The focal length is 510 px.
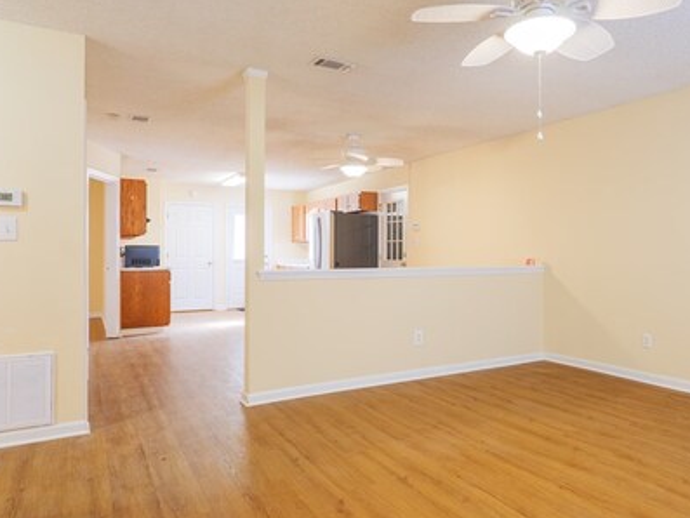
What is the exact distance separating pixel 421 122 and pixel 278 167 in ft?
11.3

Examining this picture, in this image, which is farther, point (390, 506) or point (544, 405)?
point (544, 405)

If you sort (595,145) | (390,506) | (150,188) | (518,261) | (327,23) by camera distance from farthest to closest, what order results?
(150,188) > (518,261) > (595,145) > (327,23) > (390,506)

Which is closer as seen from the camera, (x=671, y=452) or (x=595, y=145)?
(x=671, y=452)

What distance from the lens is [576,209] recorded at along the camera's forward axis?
4.65 meters

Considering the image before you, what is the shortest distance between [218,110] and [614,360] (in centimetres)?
428

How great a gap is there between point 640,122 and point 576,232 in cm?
115

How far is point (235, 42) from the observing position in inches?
131

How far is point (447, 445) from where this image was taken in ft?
9.39

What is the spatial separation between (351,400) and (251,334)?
0.89 meters

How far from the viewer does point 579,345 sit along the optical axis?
4.61 meters

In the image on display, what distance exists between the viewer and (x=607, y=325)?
4.34 meters

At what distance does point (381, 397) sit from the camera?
154 inches

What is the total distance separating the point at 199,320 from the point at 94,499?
6.35 m

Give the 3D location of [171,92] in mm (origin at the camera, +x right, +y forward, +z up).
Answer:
(-1385, 4408, 1364)

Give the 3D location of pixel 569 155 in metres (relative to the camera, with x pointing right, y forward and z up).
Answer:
(2.22, 4.73, 1.02)

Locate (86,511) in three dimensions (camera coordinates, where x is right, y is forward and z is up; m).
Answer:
(-1.07, 2.36, -1.07)

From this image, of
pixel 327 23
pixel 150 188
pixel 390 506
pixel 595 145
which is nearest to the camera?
pixel 390 506

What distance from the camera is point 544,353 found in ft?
16.5

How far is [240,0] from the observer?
9.13 ft

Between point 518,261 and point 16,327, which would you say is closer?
point 16,327

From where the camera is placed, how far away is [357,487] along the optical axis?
2.42m

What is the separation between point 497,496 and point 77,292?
2713 millimetres
